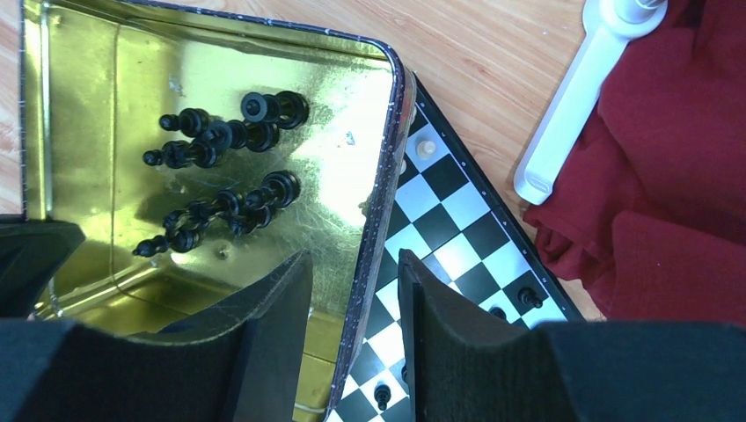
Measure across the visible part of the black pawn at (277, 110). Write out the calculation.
Actual span ≈ 3.2 cm
Edge pixels: (241, 110), (308, 110)
Span in pixels = 308 - 241 = 67 px
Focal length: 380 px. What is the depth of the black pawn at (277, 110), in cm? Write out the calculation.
Depth = focal length * actual span / span in pixels = 380 * 3.2 / 67 = 18.1 cm
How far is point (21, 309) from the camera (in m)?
0.177
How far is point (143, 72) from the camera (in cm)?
20.5
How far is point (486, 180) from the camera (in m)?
0.336
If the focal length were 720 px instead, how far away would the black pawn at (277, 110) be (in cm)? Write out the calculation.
Depth = focal length * actual span / span in pixels = 720 * 3.2 / 67 = 34.4 cm
